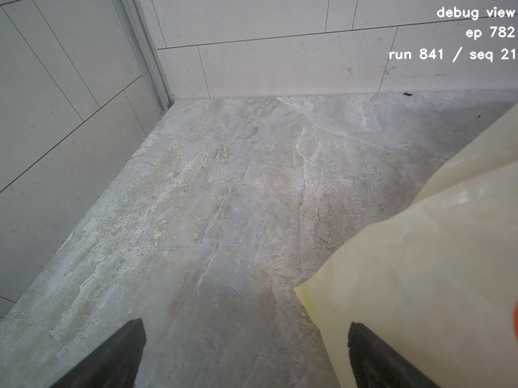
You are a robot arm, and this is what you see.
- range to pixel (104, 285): 18.1 centimeters
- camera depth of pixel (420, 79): 36.0 centimeters
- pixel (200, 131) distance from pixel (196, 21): 17.4 centimeters
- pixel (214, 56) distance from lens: 39.0 centimeters
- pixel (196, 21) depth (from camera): 36.2 centimeters
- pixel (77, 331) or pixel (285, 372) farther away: Pixel (77, 331)
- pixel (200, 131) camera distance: 33.8 centimeters
